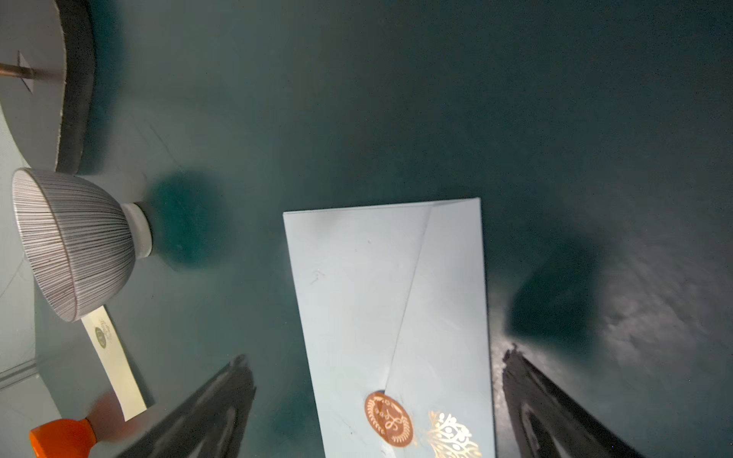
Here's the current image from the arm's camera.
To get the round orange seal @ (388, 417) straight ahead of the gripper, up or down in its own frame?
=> down
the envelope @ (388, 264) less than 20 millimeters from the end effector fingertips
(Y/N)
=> N
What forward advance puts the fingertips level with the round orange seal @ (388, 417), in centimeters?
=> 2.1
